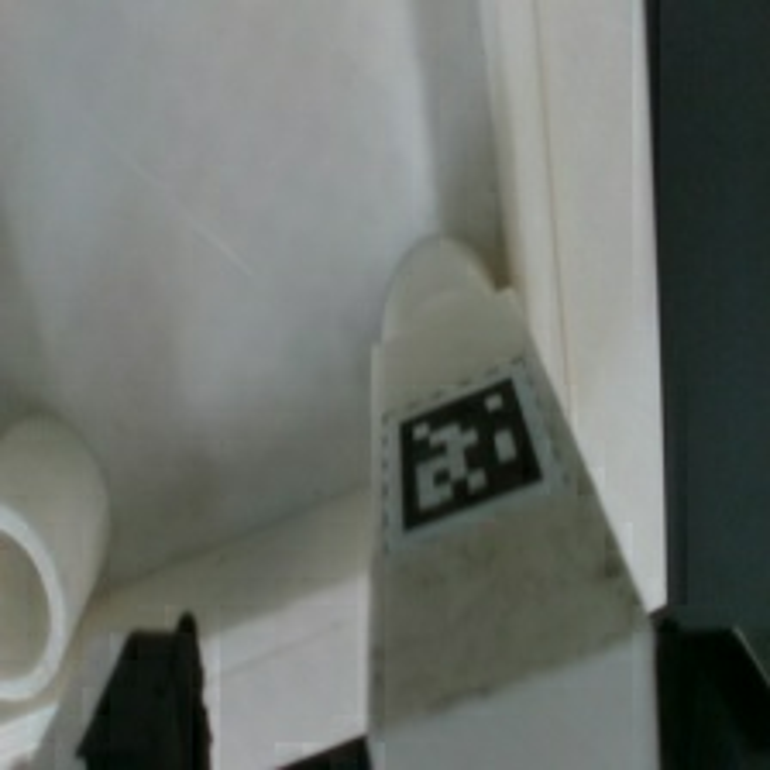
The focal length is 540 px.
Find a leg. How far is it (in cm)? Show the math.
Position in the image: (465, 482)
Edges: (376, 505), (599, 505)
Size in pixels = 599 - 376 = 223 px
True size ≈ 3.3 cm
Depth = focal length · true size / size in pixels = 540 · 3.3 / 223 = 8.0 cm
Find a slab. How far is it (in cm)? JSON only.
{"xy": [207, 242], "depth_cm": 14.2}
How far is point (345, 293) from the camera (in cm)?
14.5
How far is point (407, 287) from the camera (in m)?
0.136
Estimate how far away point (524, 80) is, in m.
0.109
